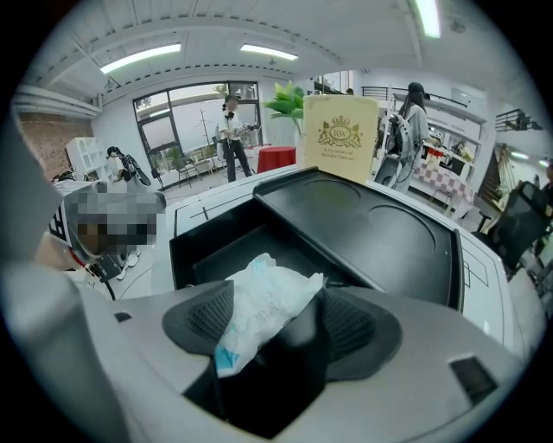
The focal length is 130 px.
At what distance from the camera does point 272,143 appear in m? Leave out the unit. 3.98
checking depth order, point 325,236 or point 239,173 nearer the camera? point 325,236
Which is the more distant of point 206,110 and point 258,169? point 206,110
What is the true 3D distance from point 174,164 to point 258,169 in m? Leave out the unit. 3.02
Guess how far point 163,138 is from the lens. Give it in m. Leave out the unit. 2.63
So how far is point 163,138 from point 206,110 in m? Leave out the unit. 1.45
